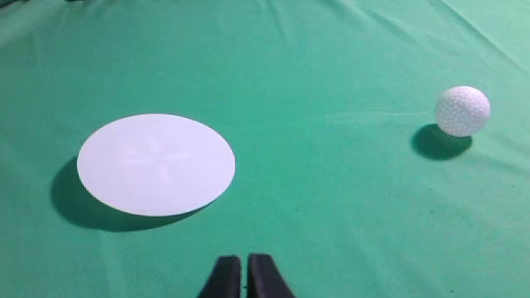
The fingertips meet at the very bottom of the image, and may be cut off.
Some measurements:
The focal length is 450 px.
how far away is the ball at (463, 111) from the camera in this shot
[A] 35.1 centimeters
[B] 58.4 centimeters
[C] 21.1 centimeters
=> A
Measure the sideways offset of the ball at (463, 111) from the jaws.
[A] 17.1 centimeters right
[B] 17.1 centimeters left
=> A
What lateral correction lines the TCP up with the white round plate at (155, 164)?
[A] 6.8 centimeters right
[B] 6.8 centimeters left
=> B
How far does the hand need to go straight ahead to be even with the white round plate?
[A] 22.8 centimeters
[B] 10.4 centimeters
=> A
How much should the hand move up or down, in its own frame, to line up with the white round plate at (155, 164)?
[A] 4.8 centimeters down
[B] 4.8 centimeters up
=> A
